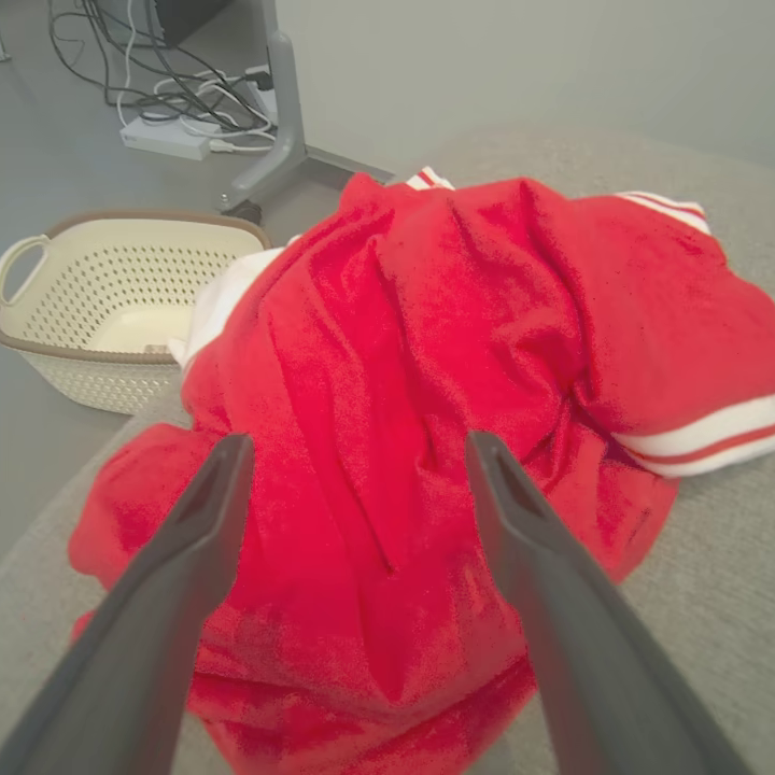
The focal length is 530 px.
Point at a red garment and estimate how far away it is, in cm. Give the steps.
Position in the image: (510, 310)
Edges: (200, 716), (635, 202)
Apparent size = √((635 - 200)² + (716 - 202)²) = 673 px
Actual size ≈ 22.3 cm
Depth = focal length × actual size / apparent size = 530 × 22.3 / 673 = 17.6 cm
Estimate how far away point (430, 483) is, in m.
0.15
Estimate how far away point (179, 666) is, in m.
0.07
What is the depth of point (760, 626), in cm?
15.0
